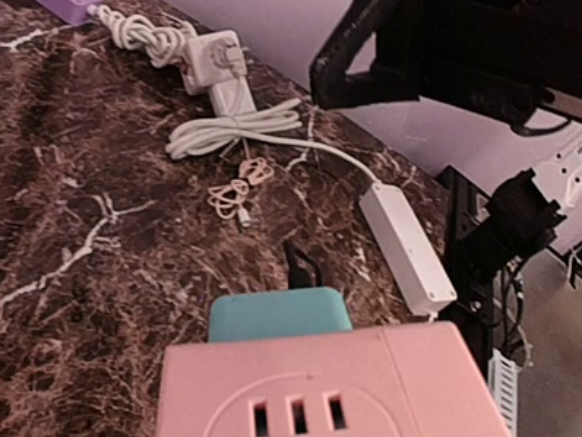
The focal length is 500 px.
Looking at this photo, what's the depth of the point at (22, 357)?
28.8 cm

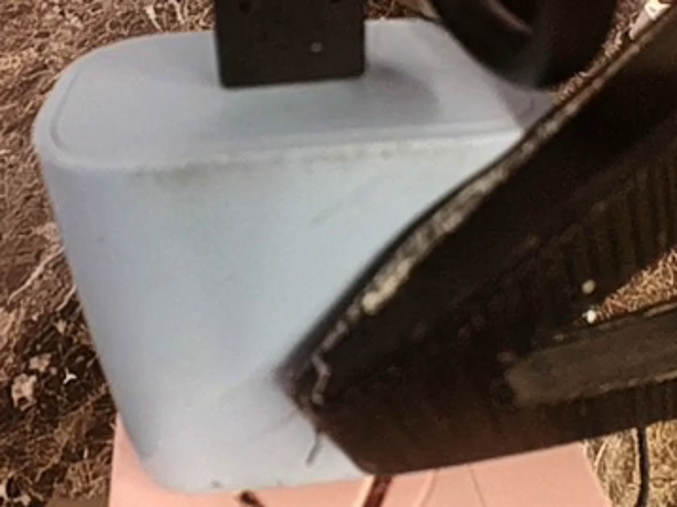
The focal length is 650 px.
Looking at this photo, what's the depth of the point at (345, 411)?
5.2 cm

